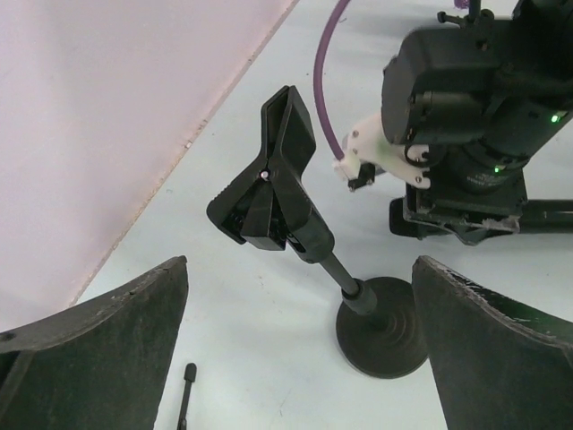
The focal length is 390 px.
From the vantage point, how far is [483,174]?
0.281 meters

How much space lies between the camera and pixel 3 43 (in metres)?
0.474

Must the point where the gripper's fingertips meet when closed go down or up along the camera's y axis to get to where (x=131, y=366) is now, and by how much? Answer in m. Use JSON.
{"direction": "down", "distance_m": 0.020}

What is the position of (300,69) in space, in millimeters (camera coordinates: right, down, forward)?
(25, -256, 678)

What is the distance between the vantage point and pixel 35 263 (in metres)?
0.594

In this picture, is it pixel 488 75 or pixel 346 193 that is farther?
pixel 346 193

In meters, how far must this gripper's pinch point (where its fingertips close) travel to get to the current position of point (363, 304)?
0.175

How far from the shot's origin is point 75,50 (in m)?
0.533

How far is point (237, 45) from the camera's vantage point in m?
0.734

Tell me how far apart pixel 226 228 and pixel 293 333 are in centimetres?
32.2

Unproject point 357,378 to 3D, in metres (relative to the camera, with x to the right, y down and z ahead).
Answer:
(0.078, 0.178, 0.414)

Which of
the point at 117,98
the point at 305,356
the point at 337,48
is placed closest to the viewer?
the point at 305,356

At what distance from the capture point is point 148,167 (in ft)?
2.236

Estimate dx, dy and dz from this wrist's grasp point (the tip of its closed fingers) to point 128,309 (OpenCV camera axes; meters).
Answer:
(-0.046, 0.005, -0.049)

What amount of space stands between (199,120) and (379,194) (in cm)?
39.2

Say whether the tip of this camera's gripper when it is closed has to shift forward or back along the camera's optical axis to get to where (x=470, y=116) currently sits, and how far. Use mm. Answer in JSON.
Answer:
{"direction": "forward", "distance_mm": 75}

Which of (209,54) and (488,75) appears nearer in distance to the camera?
(488,75)

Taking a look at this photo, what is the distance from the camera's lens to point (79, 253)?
2.106 feet

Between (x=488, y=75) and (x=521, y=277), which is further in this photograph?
(x=521, y=277)

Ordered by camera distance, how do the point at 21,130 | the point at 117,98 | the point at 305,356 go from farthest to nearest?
the point at 117,98, the point at 21,130, the point at 305,356

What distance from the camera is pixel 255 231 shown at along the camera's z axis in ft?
0.549

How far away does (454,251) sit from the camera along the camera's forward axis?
0.431 m

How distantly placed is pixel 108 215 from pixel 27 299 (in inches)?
6.74

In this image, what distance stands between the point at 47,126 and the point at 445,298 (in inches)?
23.15

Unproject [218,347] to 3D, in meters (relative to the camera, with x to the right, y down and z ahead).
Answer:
(-0.086, 0.170, 0.498)

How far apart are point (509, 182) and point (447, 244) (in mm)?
141

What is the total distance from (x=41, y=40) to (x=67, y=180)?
0.627 ft
